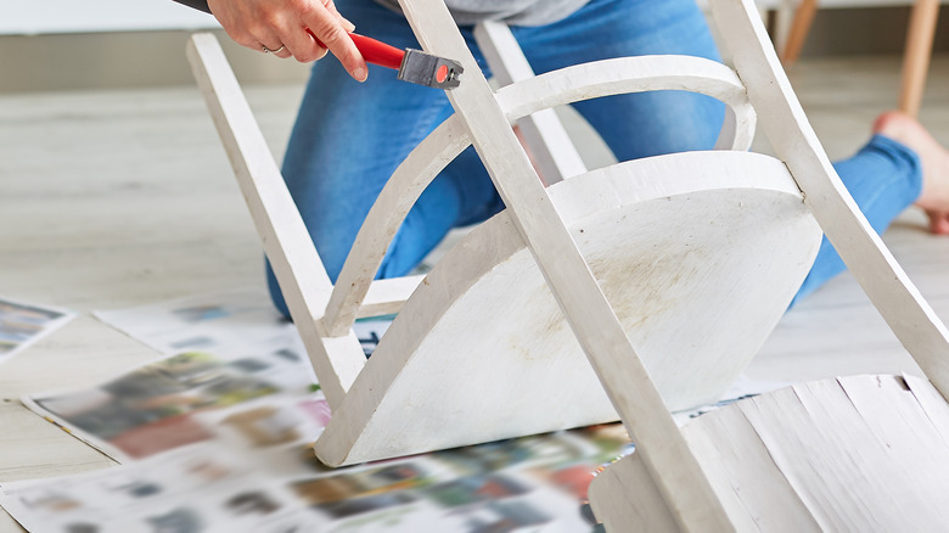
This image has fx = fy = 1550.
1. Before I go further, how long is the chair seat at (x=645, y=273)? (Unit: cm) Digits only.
42.5
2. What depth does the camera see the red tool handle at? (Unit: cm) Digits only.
112.3
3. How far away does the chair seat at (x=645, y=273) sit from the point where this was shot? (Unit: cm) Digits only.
121.8
